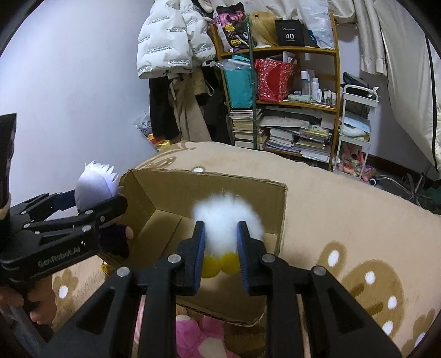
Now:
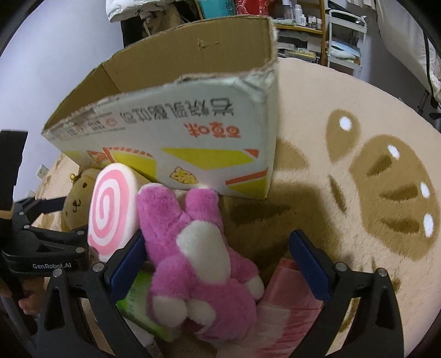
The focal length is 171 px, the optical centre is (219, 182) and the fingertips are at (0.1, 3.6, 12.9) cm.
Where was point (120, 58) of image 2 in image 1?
[150, 175]
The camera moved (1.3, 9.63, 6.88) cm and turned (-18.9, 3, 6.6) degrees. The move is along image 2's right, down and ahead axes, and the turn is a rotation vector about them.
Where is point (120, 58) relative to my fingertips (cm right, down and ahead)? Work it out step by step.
Match in image 1: (150, 175)
Lens distortion: too large to triangulate
Estimated depth ≈ 16.0 cm
Right of the camera ≈ -13.9 cm
Down from the camera ≈ -17.4 cm
From the fingertips = (right, down, depth) - fingertips = (-13.9, -17.4, 16.0) - (0.1, 3.6, 12.9) = (-14.0, -21.0, 3.1) cm
If I closed now, would that point be between the fingertips? no
